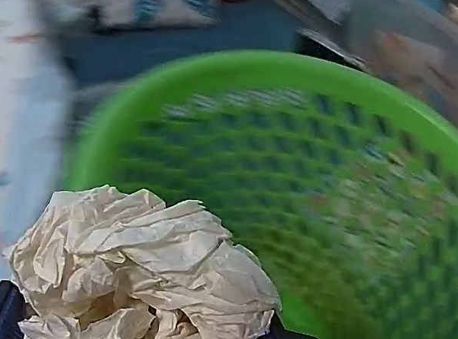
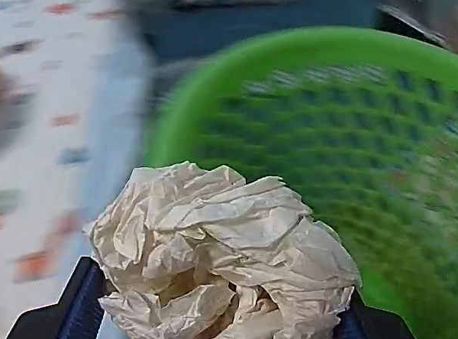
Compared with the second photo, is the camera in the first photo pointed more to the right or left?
right
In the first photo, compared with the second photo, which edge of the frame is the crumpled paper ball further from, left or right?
right
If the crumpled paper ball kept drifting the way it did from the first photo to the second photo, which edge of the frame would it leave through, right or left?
right
